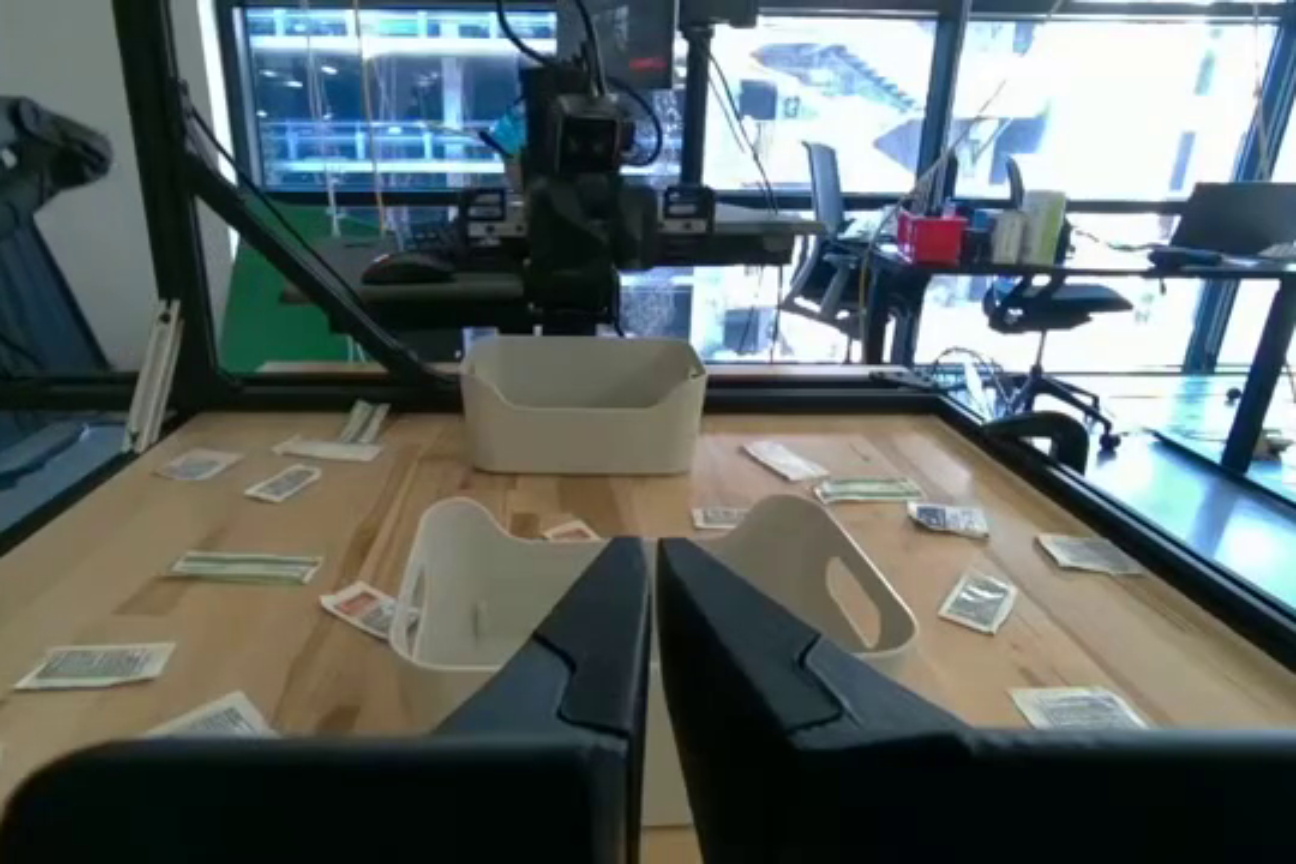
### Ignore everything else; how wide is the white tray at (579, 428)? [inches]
7.2 inches

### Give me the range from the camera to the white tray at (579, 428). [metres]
0.596 metres

